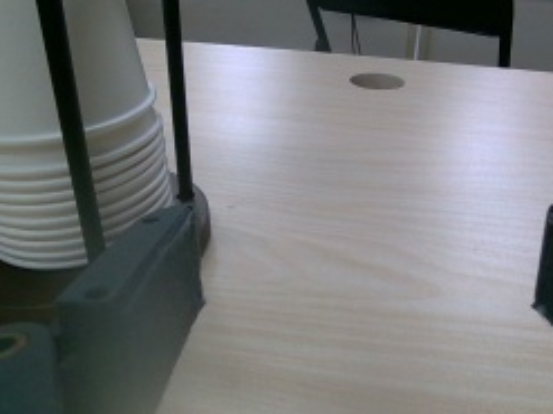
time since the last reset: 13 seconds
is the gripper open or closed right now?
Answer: the gripper is open.
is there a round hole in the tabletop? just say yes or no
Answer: yes
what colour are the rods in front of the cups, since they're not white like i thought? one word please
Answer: black
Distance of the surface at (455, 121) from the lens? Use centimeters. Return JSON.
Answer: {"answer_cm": 34.9}
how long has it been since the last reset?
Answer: 13 seconds
